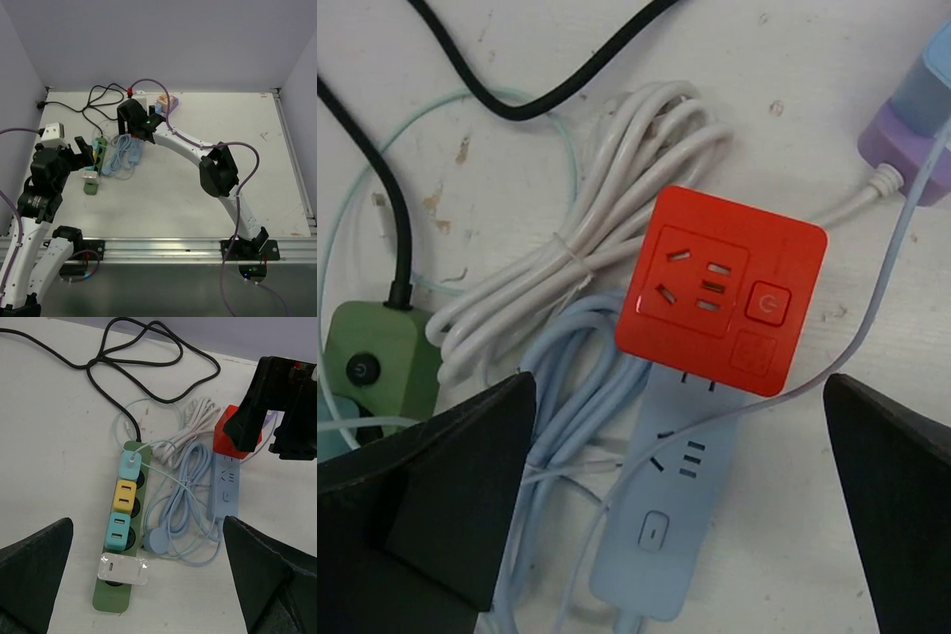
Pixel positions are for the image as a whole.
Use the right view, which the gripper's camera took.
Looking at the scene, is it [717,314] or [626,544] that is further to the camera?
[626,544]

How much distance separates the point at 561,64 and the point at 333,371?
0.620 feet

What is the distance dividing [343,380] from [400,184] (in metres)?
0.11

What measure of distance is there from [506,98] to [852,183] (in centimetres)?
18.2

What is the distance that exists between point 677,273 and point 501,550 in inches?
3.79

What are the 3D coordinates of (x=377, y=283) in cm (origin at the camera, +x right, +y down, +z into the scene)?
(-13.5, -1.8, 28.8)

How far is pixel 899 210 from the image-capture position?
0.786 ft

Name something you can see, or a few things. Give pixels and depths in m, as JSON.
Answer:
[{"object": "light-blue power strip", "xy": [661, 529], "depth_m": 0.227}]

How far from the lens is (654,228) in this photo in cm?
17.5

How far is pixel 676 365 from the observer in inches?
6.72

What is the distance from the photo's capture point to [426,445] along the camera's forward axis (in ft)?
0.31

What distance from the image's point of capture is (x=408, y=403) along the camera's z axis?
10.16 inches

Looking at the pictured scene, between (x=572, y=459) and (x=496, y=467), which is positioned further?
(x=572, y=459)

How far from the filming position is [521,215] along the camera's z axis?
275 millimetres

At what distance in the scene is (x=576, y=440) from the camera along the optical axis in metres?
0.25

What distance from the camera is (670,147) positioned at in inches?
9.37

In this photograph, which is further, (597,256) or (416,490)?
(597,256)

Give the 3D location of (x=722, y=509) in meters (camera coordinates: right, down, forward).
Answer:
(0.044, 0.095, 0.251)
